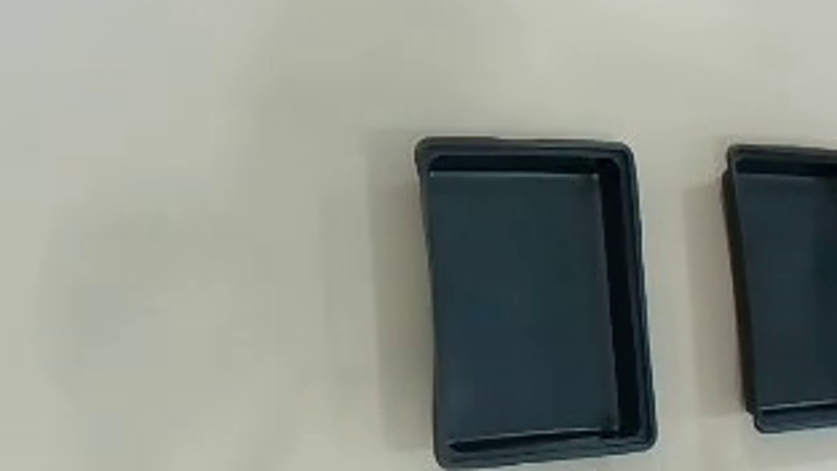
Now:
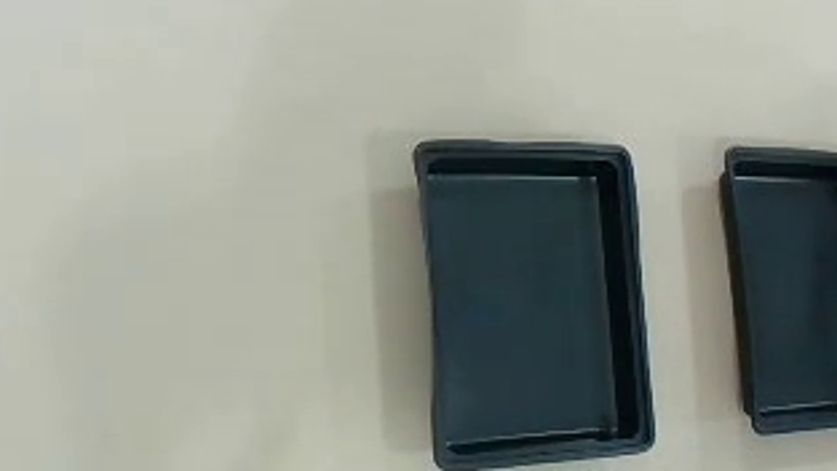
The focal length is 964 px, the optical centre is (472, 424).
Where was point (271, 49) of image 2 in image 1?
[271, 46]
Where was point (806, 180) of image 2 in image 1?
[808, 178]
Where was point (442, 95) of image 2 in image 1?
[443, 92]
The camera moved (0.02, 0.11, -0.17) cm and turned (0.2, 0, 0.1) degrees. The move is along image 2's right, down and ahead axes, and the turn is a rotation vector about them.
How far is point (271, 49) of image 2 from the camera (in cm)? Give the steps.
In image 1: (271, 46)
Lens distortion: too large to triangulate
Estimated depth ≈ 54.0 cm
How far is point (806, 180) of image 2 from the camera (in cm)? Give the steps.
In image 1: (808, 178)
Lens distortion: too large to triangulate
Estimated depth ≈ 65.0 cm
